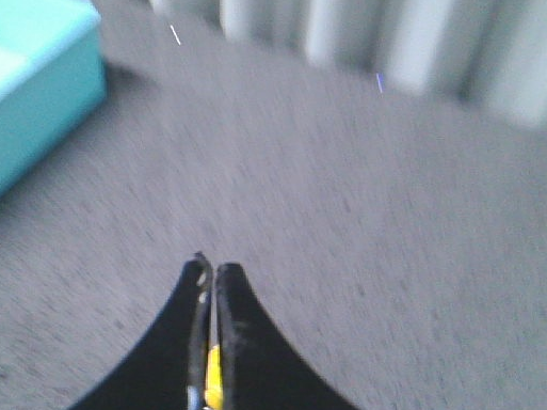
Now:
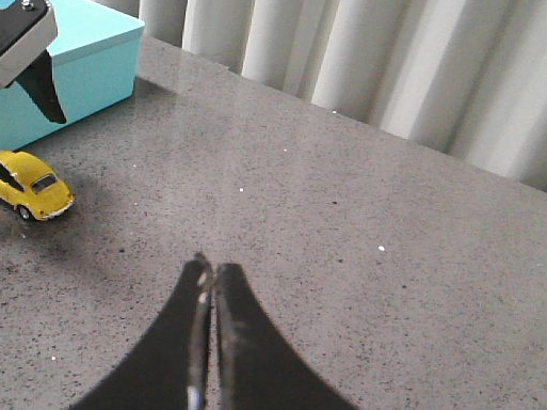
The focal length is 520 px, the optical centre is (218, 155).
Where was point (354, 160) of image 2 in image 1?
[362, 135]
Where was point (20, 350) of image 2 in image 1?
out of view
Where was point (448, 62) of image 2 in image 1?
[461, 3]
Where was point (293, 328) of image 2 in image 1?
hidden
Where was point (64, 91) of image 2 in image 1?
[23, 124]
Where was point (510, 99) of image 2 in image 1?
[536, 37]
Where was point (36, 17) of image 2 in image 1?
moved
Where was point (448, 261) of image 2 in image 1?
[479, 257]
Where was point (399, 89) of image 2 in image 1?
[405, 35]
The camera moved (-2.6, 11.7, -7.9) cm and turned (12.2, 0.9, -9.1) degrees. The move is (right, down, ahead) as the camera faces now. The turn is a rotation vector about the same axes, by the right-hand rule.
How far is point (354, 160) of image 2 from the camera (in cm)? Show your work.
Same point in image 1: (362, 135)
Lens distortion: small
Corrected for the turn = (362, 135) rotated by (-12.2, -0.9, 9.1) degrees = (348, 269)
Shift in y = 269 - 160 = 109 px
Pixels from centre = 269 - 155 = 114 px
Depth = (focal length · move down - pixels from centre · move ahead) / shift = (520 · 11.7 - 114 · (-7.9)) / 109 = (6084 - (-900.6)) / 109 = 6984.6 / 109 = 64.1 cm
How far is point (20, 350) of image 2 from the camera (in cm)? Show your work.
Same point in image 1: out of view, so can't triangulate
Depth by eye ≈ 36.9 cm
